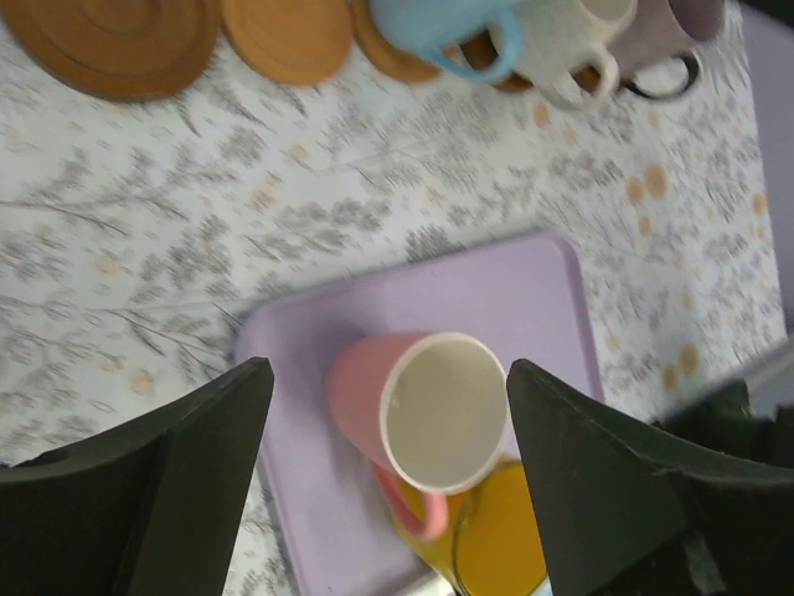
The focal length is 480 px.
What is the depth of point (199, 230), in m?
0.288
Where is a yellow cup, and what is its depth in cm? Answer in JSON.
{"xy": [489, 551], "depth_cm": 32.8}
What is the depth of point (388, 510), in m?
0.343
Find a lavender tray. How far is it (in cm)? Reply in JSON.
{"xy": [514, 294], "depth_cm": 40.6}
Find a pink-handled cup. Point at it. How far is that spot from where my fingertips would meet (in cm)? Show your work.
Where the fingertips would meet: pixel (387, 365), depth ≈ 14.9 cm
Pink-handled cup: pixel (417, 397), depth ≈ 32.5 cm
Forward = object depth − fingertip depth = 32.5 − 14.9 = 17.6 cm
Right of the fingertips ≈ 1.5 cm
Down from the fingertips ≈ 4.4 cm
Distance = √(forward² + right² + down²) = √(17.6² + 1.5² + 4.4²) = 18.2 cm
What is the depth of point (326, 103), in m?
0.329
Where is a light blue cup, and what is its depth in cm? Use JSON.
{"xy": [417, 25], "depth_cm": 30.9}
